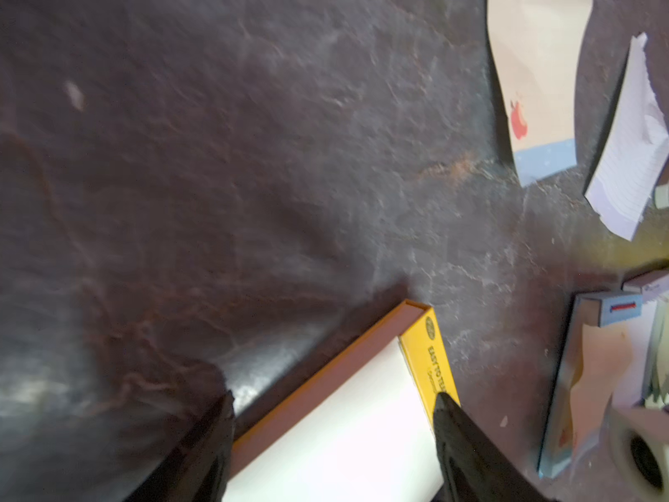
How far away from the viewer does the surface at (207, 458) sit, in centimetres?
7.6 cm
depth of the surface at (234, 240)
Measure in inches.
3.6 in
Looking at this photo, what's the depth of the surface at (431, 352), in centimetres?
12.3 cm
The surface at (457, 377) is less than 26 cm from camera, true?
Yes
